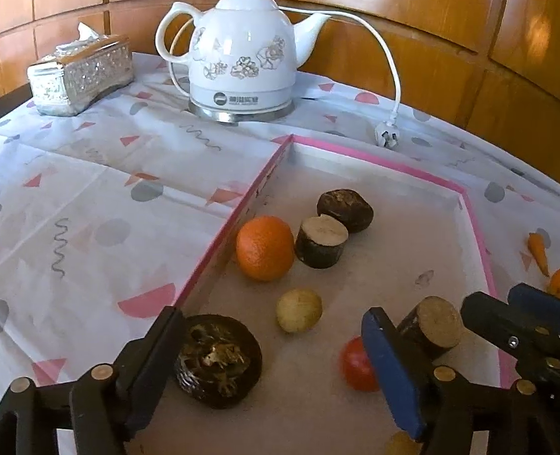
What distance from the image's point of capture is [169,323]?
9.5cm

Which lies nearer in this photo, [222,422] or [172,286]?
[222,422]

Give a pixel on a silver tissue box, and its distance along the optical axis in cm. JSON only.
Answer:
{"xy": [80, 81], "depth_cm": 36.1}

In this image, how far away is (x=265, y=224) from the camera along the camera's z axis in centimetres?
18.0

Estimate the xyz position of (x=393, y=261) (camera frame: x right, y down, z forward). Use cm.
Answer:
(8.7, 2.6, 22.2)

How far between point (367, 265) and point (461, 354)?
0.096 m

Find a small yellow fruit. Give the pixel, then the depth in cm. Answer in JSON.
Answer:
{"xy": [299, 311], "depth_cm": 15.8}

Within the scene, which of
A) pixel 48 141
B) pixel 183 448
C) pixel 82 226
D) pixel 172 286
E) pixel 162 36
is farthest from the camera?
pixel 162 36

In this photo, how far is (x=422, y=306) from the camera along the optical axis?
0.159 metres

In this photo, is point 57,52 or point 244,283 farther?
point 57,52

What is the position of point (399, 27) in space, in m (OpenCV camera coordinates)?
(0.190, -0.313, 0.379)

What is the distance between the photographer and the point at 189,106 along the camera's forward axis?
0.402 m

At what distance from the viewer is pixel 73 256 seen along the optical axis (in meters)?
0.191

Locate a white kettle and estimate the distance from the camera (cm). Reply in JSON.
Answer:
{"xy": [245, 54], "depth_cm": 31.8}

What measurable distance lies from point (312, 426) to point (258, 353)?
0.160 ft

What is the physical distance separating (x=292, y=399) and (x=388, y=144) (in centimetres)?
33.5

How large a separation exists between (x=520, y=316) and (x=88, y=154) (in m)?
0.396

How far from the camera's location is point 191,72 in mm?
354

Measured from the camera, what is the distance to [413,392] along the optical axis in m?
0.067

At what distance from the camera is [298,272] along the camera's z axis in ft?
0.667

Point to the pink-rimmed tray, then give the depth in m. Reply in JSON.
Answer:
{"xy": [379, 166], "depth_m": 0.286}

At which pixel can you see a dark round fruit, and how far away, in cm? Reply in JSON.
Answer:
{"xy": [218, 359], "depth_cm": 12.6}
